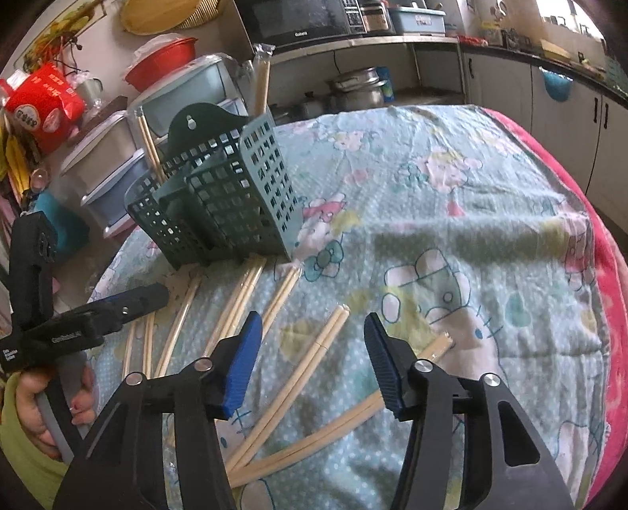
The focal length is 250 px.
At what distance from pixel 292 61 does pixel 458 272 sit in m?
1.23

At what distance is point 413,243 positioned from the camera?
18.7 cm

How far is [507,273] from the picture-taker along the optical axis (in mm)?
147

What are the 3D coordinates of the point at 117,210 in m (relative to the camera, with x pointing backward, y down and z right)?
(-0.673, -0.165, -0.723)

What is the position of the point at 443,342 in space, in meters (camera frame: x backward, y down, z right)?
(-0.133, 0.055, 0.083)

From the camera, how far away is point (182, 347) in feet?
0.62

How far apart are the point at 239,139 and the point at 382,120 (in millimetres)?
384

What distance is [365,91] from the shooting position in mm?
789

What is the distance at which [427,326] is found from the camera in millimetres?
145

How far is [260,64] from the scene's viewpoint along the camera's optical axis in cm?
17.2

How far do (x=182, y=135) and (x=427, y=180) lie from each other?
283 millimetres

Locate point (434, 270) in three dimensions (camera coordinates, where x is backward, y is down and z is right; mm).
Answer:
(-172, 11, 92)

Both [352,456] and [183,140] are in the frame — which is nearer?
[352,456]

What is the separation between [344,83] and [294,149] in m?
0.61

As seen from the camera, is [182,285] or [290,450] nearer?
[290,450]

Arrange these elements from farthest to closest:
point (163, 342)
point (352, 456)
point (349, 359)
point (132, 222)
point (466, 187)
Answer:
point (132, 222), point (466, 187), point (163, 342), point (349, 359), point (352, 456)

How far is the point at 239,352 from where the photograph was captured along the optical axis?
3.32 inches

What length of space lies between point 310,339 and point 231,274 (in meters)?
0.12

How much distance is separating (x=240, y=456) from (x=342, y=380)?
8.5 centimetres

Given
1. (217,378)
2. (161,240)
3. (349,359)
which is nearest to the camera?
(217,378)

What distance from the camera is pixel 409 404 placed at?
60 mm

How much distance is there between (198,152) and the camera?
0.768 feet

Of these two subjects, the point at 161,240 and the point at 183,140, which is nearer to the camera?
the point at 183,140
